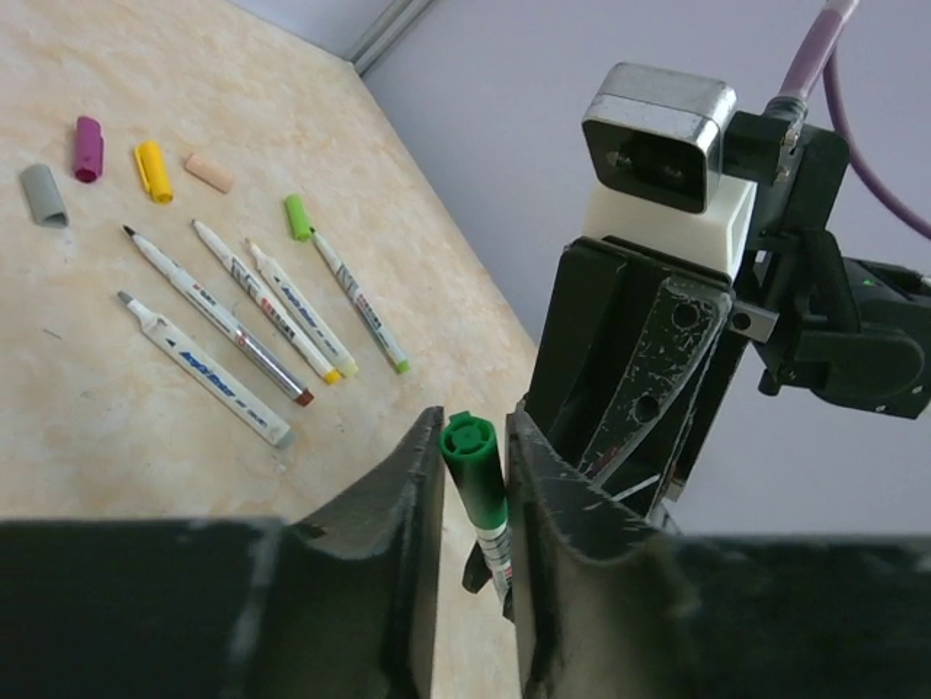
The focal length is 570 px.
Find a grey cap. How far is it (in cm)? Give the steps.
Pixel: (47, 204)
Edges: (32, 165), (54, 228)
Size in the image = sqrt((54 - 32)^2 + (228 - 165)^2) = 67 px
True size ≈ 3.3 cm
Distance = focal length * true size / size in the image = 570 * 3.3 / 67 = 28.1 cm
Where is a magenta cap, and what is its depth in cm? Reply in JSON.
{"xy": [89, 141], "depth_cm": 30.3}
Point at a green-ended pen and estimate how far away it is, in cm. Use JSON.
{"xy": [467, 443], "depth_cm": 12.0}
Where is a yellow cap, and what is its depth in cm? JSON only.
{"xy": [150, 160], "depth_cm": 33.4}
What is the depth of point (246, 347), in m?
0.319
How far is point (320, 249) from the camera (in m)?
0.440
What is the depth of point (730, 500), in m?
0.707
